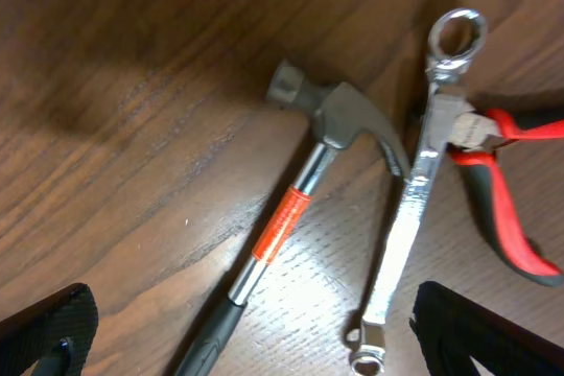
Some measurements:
remaining TCP advance to the pliers seen at <485, 132> (cm): 5.5
the hammer seen at <338, 109> horizontal side vs hand: right
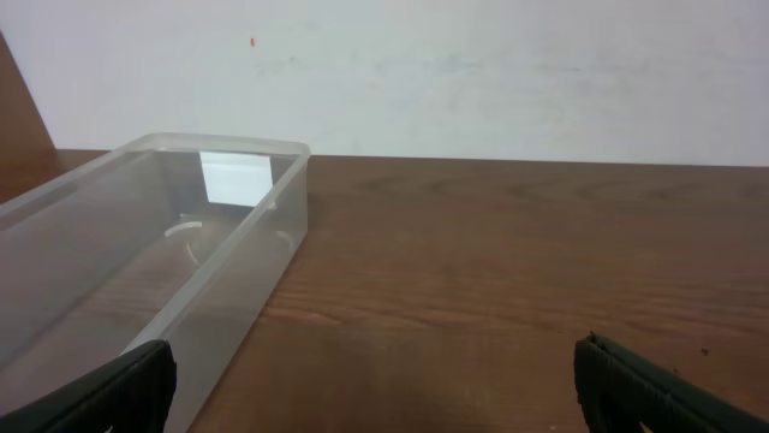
remaining TCP advance to the container seen at <150, 242> (cm): 28.3
the container seen at <150, 242> horizontal side vs hand: left
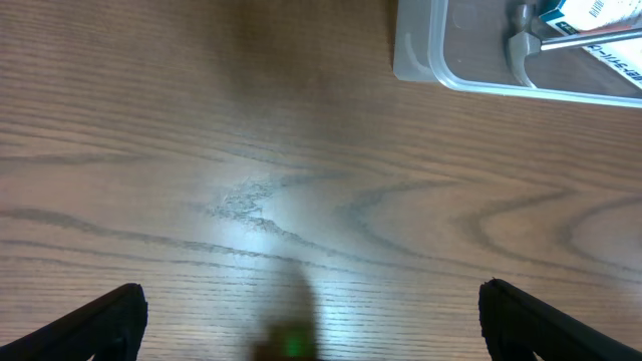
remaining TCP advance to the hammer seen at <525, 45> (cm): 21.2
the container seen at <453, 31> horizontal side vs hand: right
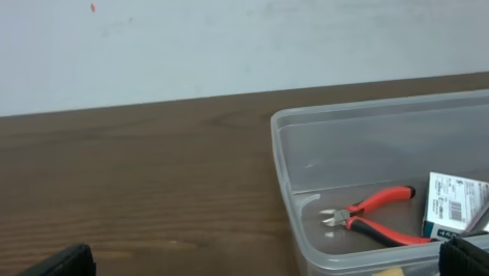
remaining TCP advance to the container seen at <354, 147> (cm): 24.8
the pliers seen at <345, 218> horizontal side vs hand: right
